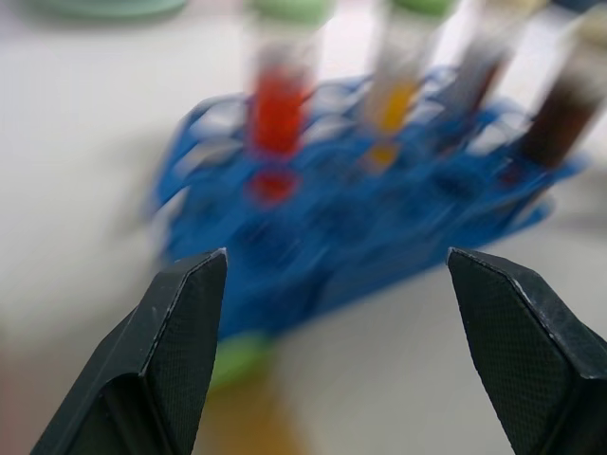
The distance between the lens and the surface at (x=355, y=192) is 7.4 inches.
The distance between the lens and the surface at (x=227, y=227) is 6.4 inches.
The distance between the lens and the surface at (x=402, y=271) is 7.9 inches.
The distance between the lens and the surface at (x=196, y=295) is 3.1 inches.
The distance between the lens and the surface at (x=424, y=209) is 7.3 inches.
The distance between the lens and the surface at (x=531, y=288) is 2.8 inches.
